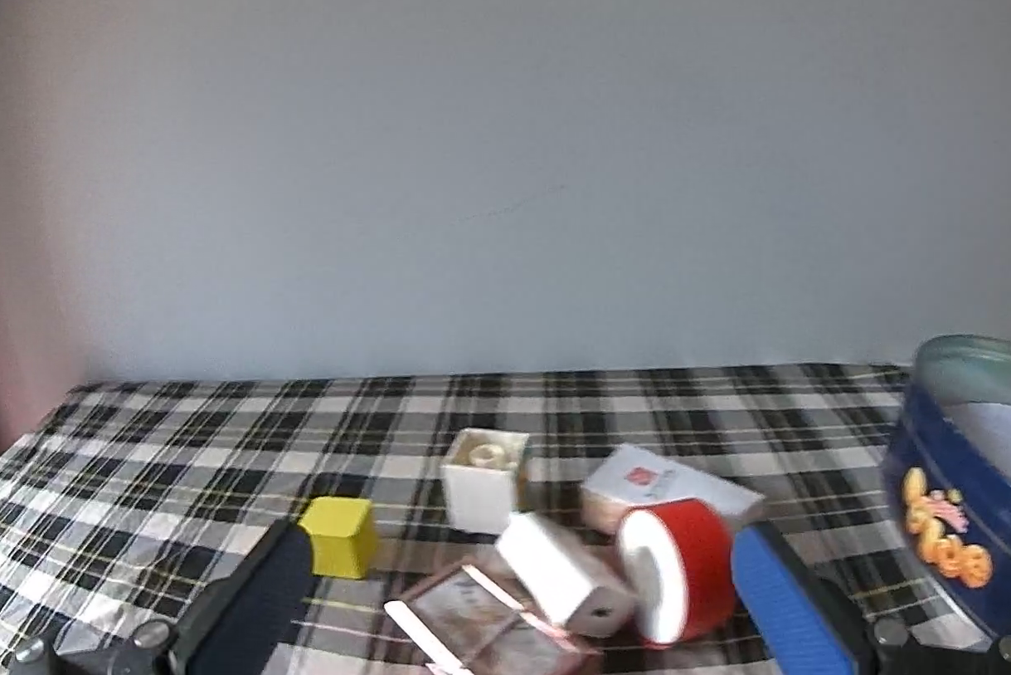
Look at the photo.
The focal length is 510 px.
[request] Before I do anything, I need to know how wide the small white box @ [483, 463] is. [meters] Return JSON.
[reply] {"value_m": 0.036}
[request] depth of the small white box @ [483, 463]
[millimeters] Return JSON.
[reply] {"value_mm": 222}
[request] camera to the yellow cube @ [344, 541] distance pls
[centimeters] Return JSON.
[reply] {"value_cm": 19.8}
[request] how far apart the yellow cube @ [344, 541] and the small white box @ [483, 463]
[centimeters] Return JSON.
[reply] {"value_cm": 7.0}
